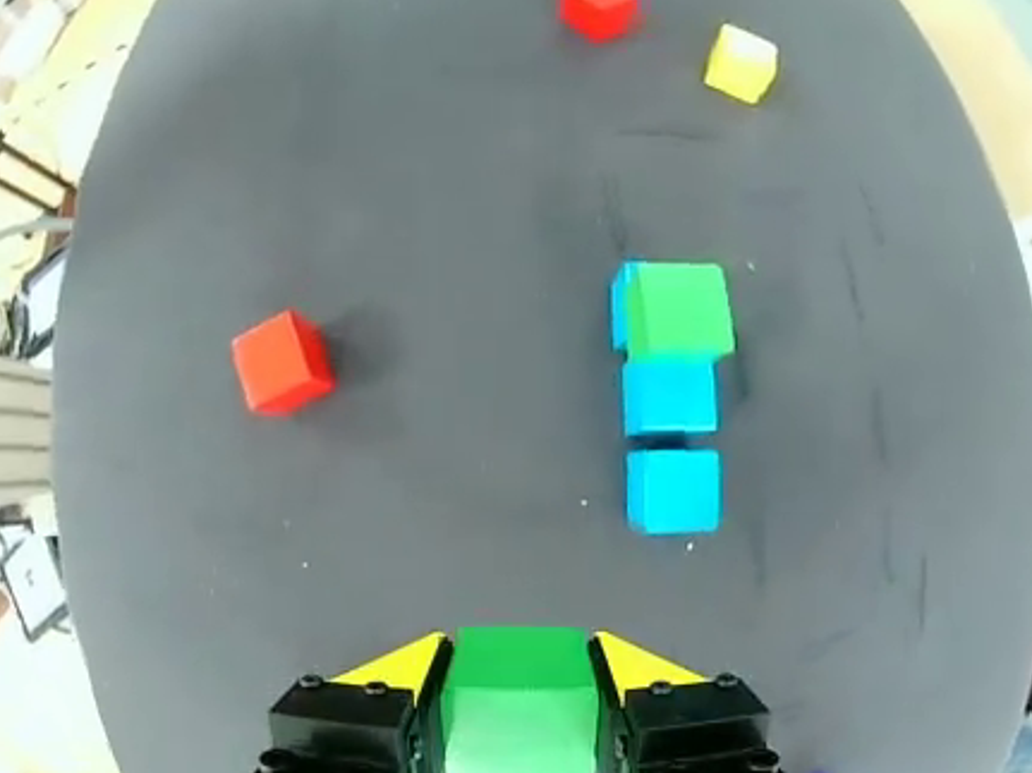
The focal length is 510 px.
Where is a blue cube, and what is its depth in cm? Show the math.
Pixel: (674, 484)
Opposite edges: (675, 451), (675, 532)
Size in the image = 532 − 451 = 81 px
Actual size ≈ 3.0 cm
Distance from the camera = focal length × actual size / size in the image = 510 × 3.0 / 81 = 18.9 cm
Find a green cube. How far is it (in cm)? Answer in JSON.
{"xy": [518, 695], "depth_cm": 8.3}
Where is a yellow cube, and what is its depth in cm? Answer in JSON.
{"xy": [743, 61], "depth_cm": 18.9}
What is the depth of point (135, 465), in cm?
20.0
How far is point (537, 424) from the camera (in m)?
0.208
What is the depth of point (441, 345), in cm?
20.6
